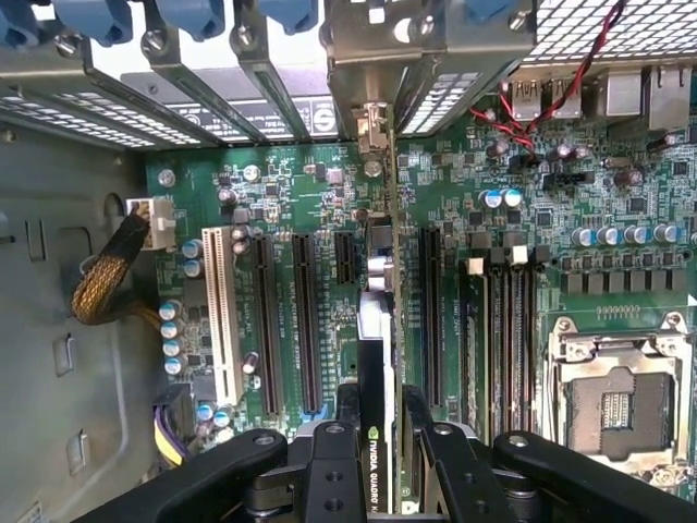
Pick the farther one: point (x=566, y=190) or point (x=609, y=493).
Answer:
Point (x=566, y=190).
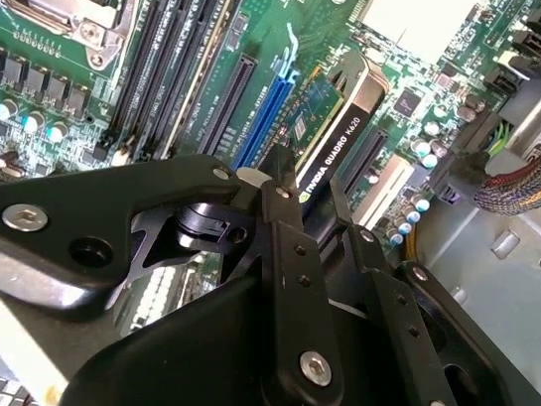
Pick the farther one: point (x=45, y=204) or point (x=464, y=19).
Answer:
Point (x=464, y=19).
